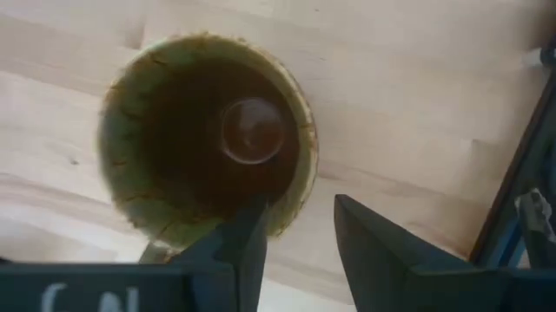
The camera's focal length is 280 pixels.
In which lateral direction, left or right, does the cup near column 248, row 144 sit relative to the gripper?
Left.
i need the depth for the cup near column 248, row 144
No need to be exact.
9 inches.
